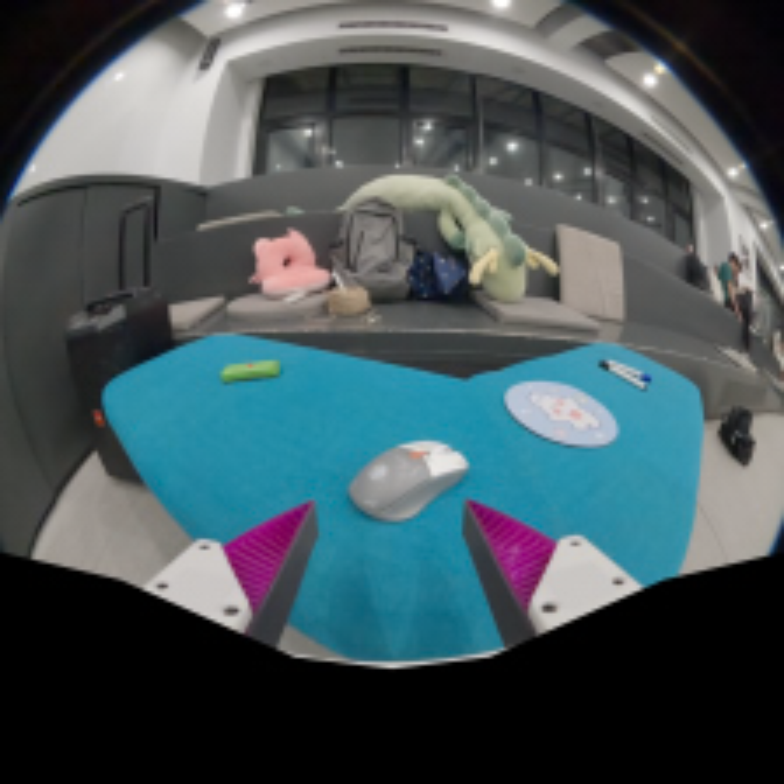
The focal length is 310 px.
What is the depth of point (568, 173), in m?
2.168
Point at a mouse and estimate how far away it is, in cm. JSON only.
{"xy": [397, 484], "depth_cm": 26.9}
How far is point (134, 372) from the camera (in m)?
0.538
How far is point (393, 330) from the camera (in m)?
0.848
